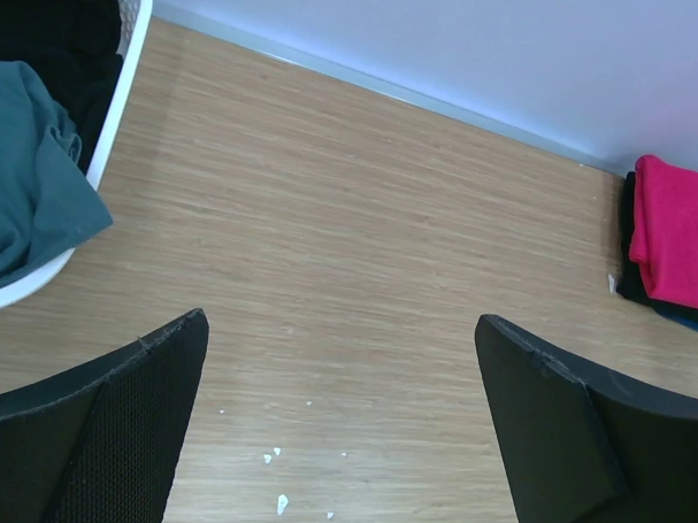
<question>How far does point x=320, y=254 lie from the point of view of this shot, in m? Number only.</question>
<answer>0.483</answer>
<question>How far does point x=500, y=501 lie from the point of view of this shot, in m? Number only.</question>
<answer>0.477</answer>
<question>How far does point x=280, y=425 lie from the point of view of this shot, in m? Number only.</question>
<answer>0.417</answer>
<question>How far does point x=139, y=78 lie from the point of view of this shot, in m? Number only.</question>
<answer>0.466</answer>
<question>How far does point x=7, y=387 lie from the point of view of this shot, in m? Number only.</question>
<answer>0.350</answer>
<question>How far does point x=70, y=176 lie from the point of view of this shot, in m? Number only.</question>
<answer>0.307</answer>
